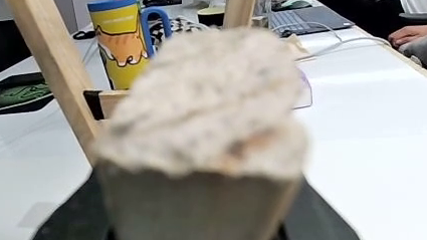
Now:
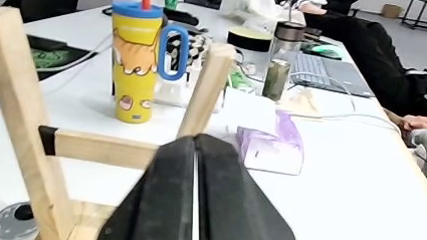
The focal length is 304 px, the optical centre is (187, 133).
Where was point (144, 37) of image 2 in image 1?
[127, 25]
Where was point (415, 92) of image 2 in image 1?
[390, 14]
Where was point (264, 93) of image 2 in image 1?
hidden
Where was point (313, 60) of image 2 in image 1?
[286, 14]
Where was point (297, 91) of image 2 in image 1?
[282, 42]
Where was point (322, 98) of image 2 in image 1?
[307, 41]
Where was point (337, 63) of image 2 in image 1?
[309, 10]
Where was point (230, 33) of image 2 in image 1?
[200, 16]
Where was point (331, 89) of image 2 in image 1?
[312, 32]
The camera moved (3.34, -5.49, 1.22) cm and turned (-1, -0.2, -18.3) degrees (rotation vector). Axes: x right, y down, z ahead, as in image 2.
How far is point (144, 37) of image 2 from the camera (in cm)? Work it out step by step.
Match in image 1: (127, 25)
Lens distortion: small
Without the rotation = (127, 25) rotated by (1, 0.2, 18.3) degrees = (166, 6)
Parallax in y = 6 - 37 = -31 px
Pixels from centre = 6 - 133 = -127 px
Depth = (focal length * move down - pixels from centre * move ahead) / parallax = (304 * (-5.49) - (-127) * 1.22) / (-31) = (-1668.96 - (-154.94)) / (-31) = -1514.02 / (-31) = 48.8 cm
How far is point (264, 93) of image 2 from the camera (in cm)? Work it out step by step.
Match in image 1: hidden, so can't triangulate
Depth by eye: about 73.1 cm
